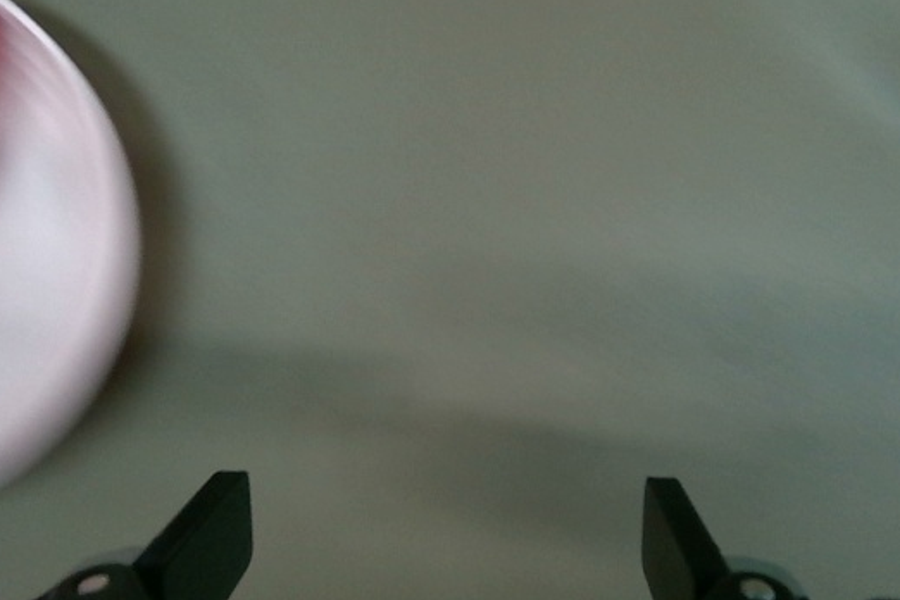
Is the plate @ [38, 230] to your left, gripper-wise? yes
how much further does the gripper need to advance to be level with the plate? 0.089 m
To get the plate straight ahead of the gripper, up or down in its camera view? up
